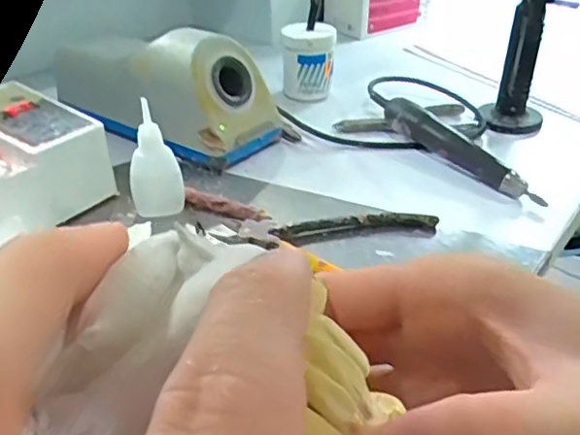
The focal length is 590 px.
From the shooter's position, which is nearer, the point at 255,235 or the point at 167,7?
the point at 255,235

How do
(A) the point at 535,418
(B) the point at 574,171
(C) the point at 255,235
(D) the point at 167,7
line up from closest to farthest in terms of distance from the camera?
1. (A) the point at 535,418
2. (C) the point at 255,235
3. (B) the point at 574,171
4. (D) the point at 167,7

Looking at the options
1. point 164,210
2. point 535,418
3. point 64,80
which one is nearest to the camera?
point 535,418

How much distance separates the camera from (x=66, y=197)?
1.358 ft

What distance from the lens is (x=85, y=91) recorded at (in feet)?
1.845

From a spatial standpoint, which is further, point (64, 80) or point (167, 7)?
point (167, 7)

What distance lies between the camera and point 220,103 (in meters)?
0.473

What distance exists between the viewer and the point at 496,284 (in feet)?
0.469

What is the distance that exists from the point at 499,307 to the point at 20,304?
10.7 cm

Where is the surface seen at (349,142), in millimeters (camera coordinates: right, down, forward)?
(54, -69, 540)

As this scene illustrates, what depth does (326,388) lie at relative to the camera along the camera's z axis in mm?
102

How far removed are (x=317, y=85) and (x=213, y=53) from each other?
0.527 feet

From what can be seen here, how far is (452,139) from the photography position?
1.620 feet

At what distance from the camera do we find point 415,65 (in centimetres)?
79.0

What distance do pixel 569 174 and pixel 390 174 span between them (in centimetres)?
25.9

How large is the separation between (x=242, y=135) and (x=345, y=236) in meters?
0.140

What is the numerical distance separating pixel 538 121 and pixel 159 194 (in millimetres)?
365

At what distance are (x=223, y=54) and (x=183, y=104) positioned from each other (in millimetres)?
53

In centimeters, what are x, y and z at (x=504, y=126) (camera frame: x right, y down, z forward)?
(20.1, -8.5, 55.3)

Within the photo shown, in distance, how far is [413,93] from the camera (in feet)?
2.064

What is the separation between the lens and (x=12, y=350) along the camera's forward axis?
2.69 inches

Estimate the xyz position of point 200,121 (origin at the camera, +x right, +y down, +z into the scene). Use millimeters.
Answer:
(-71, -76, 469)

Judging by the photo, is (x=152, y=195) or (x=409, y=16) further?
(x=409, y=16)
